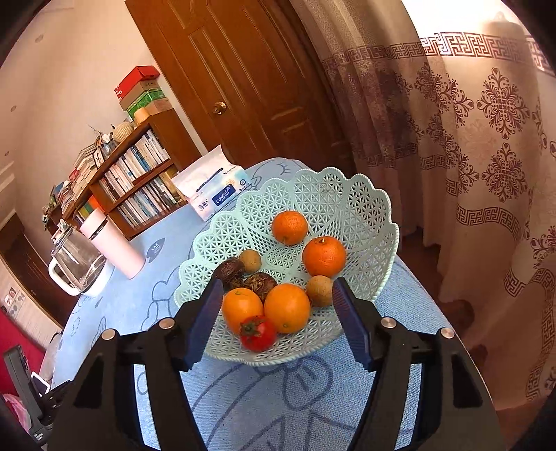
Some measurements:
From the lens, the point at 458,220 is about 40.0 centimetres away.
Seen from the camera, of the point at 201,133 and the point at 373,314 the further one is the point at 201,133.
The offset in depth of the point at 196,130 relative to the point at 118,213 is -19.7 centimetres.
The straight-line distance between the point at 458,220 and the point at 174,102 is 140.2 centimetres.
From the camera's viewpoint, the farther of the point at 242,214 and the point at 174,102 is the point at 174,102.
